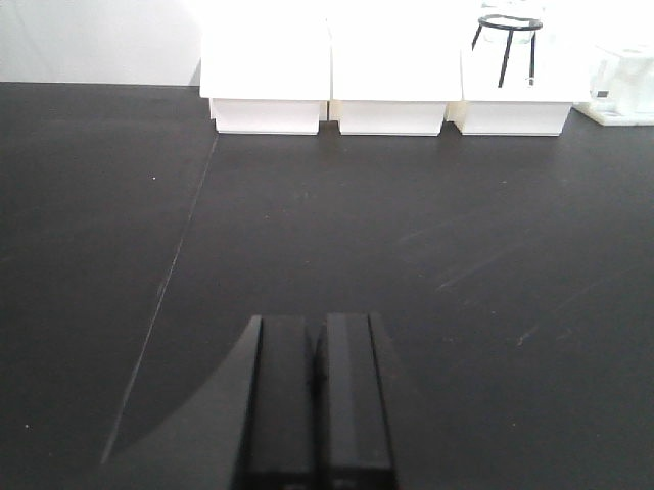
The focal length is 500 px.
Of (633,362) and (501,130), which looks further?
(501,130)

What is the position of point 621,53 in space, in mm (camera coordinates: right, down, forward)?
(417, -228, 685)

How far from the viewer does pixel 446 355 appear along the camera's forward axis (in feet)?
1.06

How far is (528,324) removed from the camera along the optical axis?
351mm

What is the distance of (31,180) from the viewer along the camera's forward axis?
20.12 inches

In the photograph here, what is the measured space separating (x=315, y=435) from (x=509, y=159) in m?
0.57

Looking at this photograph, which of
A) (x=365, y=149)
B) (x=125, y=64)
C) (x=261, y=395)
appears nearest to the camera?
(x=261, y=395)

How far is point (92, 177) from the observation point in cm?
52.3

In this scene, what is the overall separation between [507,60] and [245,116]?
333 millimetres

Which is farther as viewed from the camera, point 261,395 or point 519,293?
point 519,293

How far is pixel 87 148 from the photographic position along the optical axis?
22.92 inches

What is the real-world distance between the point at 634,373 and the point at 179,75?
711 mm

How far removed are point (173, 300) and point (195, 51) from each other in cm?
53.3

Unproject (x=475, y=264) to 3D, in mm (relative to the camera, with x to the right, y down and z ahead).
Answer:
(131, 35, 409)

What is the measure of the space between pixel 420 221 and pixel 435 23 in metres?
0.29

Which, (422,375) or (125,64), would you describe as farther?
(125,64)

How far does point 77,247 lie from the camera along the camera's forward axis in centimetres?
41.3

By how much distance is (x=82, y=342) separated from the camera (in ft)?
1.06

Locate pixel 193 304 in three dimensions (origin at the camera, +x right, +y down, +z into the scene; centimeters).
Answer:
(-8.5, 5.9, 35.7)

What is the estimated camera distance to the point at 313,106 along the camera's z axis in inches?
24.36

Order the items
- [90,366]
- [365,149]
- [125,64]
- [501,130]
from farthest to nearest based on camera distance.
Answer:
[125,64]
[501,130]
[365,149]
[90,366]

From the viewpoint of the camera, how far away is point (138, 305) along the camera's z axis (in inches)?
13.99

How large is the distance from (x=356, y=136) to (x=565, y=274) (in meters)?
0.32
